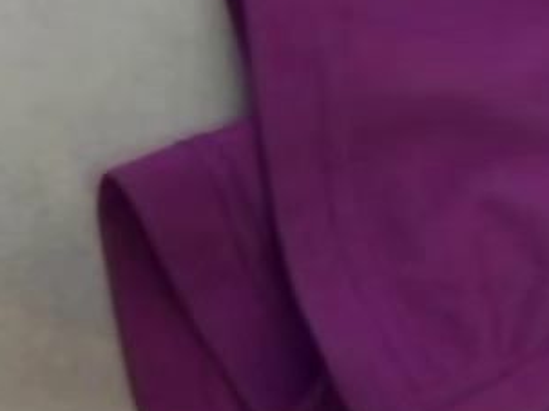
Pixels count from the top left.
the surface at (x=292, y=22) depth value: 13.9 cm.
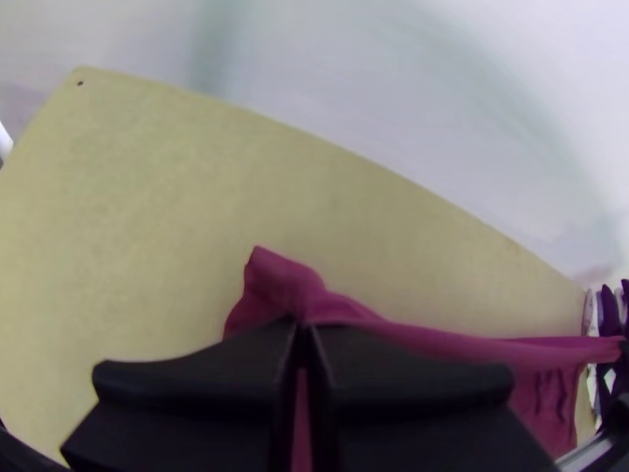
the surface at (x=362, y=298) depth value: 24.3 cm.
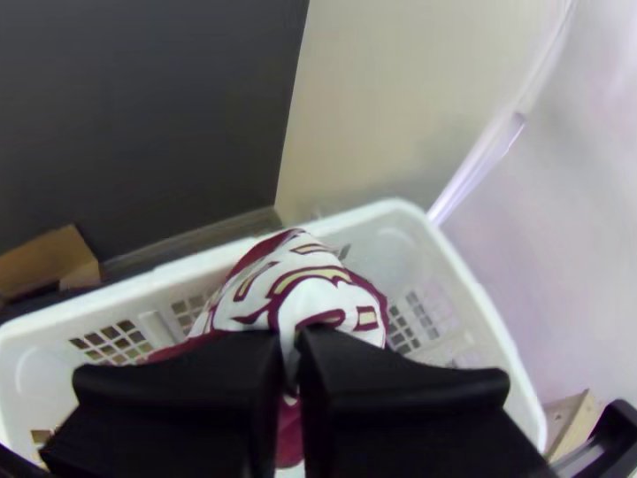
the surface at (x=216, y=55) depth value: 64.5 cm.
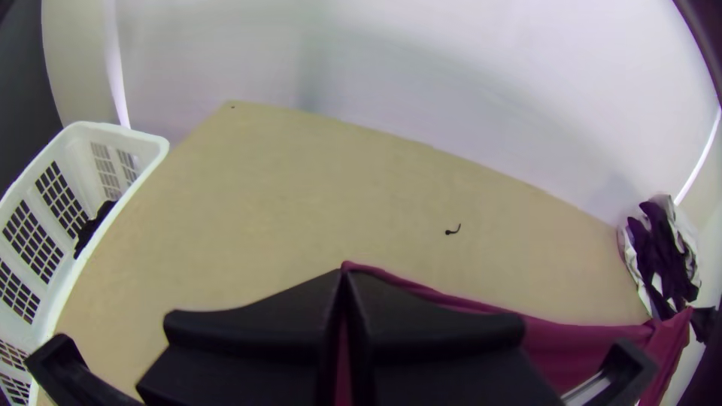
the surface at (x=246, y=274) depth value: 21.4 cm.
